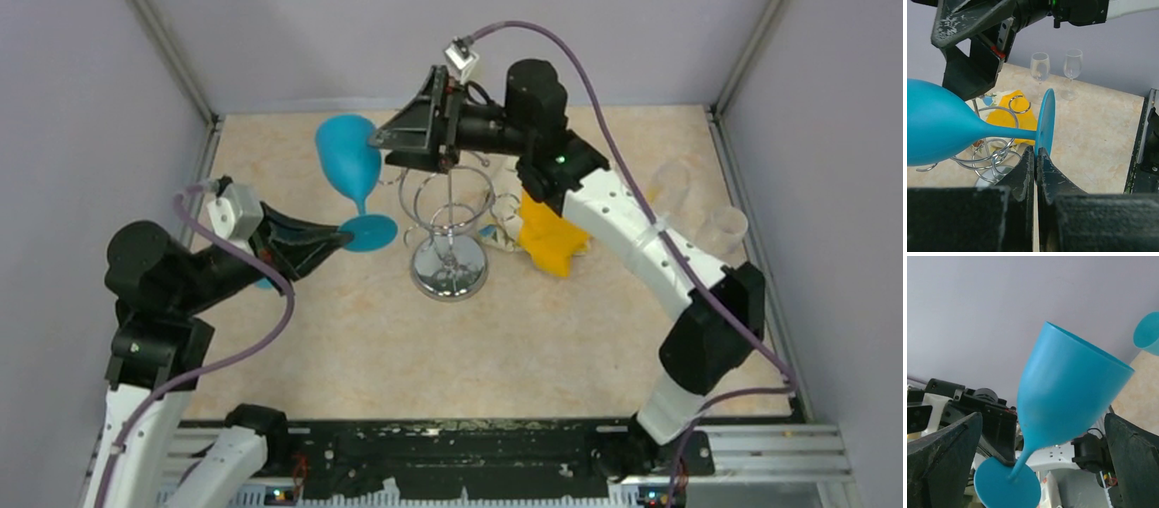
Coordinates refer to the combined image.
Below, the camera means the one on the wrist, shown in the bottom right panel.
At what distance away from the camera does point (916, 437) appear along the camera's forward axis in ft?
0.94

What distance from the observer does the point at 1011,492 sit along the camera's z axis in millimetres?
205

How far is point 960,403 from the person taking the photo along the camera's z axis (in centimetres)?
29.9

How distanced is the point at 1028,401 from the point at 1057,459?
42.1 centimetres

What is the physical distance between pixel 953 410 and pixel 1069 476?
0.66 metres

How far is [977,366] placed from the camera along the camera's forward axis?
74.1 centimetres

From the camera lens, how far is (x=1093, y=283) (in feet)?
1.86

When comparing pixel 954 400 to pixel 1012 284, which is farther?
pixel 1012 284

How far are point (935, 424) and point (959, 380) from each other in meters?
0.51

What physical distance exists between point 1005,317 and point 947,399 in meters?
0.40

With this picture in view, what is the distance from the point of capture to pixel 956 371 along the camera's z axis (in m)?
0.75

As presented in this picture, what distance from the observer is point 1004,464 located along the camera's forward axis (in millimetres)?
232

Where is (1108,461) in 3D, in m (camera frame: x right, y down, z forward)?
(0.207, 0.219, 0.546)

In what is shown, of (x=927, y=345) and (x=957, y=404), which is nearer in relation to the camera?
(x=957, y=404)

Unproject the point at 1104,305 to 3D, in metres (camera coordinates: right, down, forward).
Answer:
(0.215, -0.231, 0.606)

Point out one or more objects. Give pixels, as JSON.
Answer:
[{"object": "glass", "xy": [1065, 392]}]

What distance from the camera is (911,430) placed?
0.28 meters

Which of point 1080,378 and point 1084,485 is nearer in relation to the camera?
point 1080,378
